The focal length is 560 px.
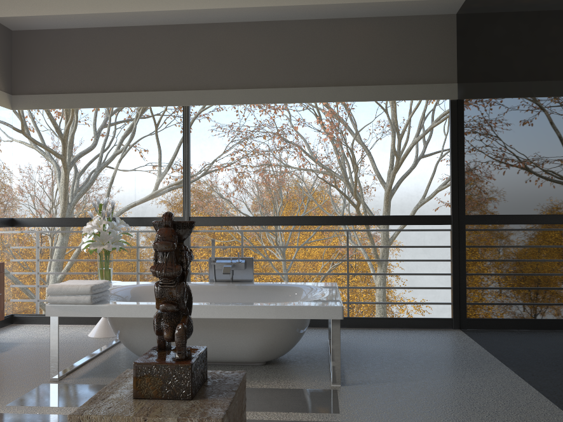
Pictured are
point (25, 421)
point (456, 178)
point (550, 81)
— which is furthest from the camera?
point (456, 178)

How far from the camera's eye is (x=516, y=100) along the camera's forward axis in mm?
3779

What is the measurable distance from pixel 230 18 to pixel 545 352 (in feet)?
13.1

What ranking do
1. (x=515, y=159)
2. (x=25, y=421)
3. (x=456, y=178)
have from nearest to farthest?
(x=25, y=421)
(x=515, y=159)
(x=456, y=178)

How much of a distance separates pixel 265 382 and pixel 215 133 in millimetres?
4503

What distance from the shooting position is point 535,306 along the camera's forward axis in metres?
3.49

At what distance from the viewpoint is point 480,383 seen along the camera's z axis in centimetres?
362

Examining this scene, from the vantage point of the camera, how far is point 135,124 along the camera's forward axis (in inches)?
696

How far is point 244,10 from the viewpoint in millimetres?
5236

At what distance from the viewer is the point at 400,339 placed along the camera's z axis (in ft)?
16.2

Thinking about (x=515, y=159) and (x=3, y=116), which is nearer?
(x=515, y=159)

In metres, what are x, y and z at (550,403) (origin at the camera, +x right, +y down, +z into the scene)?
(1.53, 1.09, 3.24)

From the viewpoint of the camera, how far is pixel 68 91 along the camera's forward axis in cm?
565

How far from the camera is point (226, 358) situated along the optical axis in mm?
3996

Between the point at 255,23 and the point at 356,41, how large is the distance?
1.01 metres

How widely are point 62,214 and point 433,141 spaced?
12.8 m

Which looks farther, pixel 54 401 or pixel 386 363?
pixel 386 363

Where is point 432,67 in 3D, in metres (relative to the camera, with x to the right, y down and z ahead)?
(1.44, -1.37, 5.41)

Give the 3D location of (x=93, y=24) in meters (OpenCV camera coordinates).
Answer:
(-1.87, -1.85, 5.55)

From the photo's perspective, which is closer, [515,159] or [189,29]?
[515,159]

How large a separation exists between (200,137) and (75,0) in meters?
3.25

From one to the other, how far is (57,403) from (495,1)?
404 centimetres

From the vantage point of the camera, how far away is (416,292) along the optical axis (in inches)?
279
